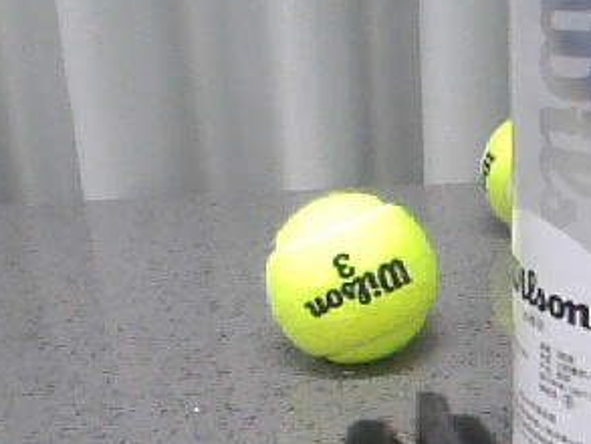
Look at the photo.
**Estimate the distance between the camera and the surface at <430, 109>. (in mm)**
About 649 mm from the camera.

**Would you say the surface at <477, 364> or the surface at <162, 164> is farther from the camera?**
Probably the surface at <162, 164>.

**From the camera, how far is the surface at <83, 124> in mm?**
It's roughly 669 mm from the lens.

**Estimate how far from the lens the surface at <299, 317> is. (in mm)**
373 mm.

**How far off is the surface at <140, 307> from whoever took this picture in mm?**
It's roughly 479 mm from the lens.

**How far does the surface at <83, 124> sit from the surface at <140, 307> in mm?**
I'd say 226 mm.

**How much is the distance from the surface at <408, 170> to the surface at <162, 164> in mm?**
It comes to 166 mm.

